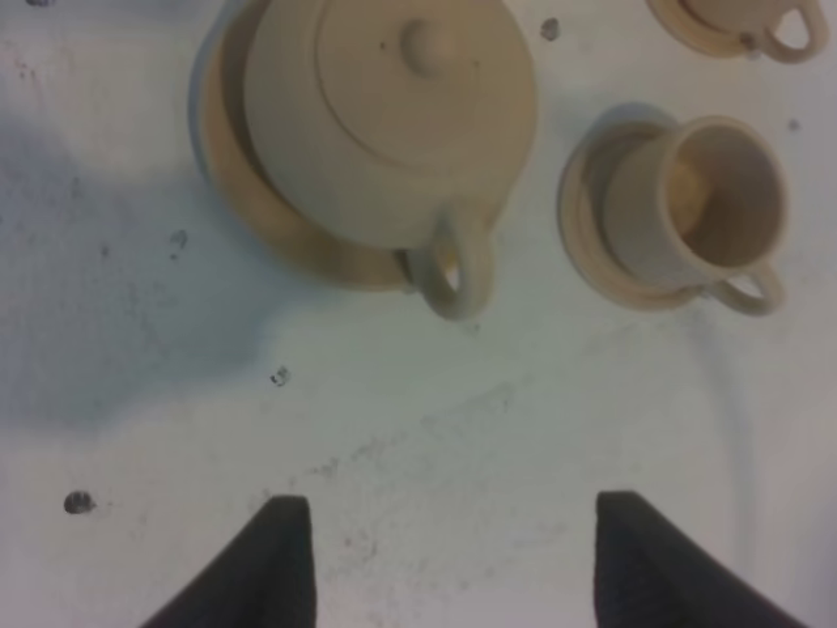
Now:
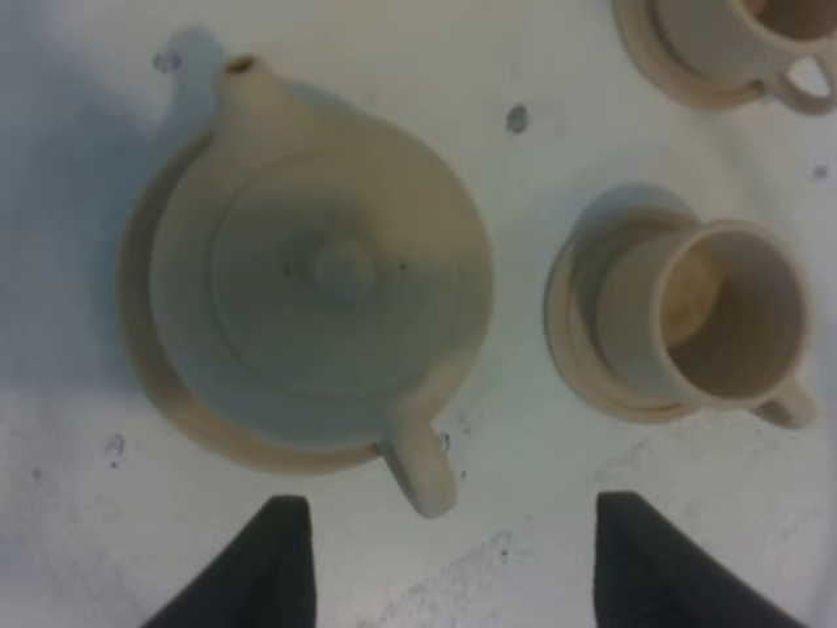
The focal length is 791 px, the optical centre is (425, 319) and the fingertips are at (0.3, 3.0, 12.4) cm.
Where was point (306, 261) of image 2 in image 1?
[403, 37]
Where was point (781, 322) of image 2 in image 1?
[761, 214]
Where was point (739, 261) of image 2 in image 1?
[728, 165]
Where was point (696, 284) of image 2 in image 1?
[687, 194]
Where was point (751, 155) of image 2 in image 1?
[738, 98]
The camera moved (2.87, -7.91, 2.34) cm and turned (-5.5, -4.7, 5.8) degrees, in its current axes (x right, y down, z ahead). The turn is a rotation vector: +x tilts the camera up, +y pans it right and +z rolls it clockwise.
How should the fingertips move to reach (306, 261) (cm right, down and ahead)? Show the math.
Match in image 1: (403, 37)
Lens distortion: small
With the camera's turn undone = (403, 37) rotated by (5.5, 4.7, -5.8) degrees = (435, -51)
Disparity in y = -51 - 261 = -312 px
Pixels from centre = -51 - 319 = -370 px
Depth = (focal length * move down - pixels from centre * move ahead) / disparity = (791 * (-7.91) - (-370) * 2.34) / (-312) = (-6256.81 - (-865.8)) / (-312) = -5391.01 / (-312) = 17.3 cm
Right of the camera = (x - centre x) * depth / focal length = (306 - 425) * 17.3 / 791 = -2.6 cm
Down from the camera = (y - centre y) * depth / focal length = (261 - 319) * 17.3 / 791 = -1.3 cm
From the fingertips = (right, down, depth) - fingertips = (-2.6, -1.3, 17.3) - (0.3, 3.0, 12.4) = (-2.9, -4.3, 4.9) cm
Between the fingers? no
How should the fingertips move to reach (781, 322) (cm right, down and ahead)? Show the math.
Match in image 1: (761, 214)
Lens distortion: small
With the camera's turn undone = (761, 214) rotated by (5.5, 4.7, -5.8) degrees = (831, 91)
Disparity in y = 91 - 322 = -231 px
Pixels from centre = 91 - 319 = -228 px
Depth = (focal length * move down - pixels from centre * move ahead) / disparity = (791 * (-7.91) - (-228) * 2.34) / (-231) = (-6256.81 - (-533.52)) / (-231) = -5723.29 / (-231) = 24.8 cm
Right of the camera ≈ 11.0 cm
Down from the camera ≈ 0.1 cm
From the fingertips = (right, down, depth) - fingertips = (11.0, 0.1, 24.8) - (0.3, 3.0, 12.4) = (10.7, -2.9, 12.4) cm
Between the fingers? no
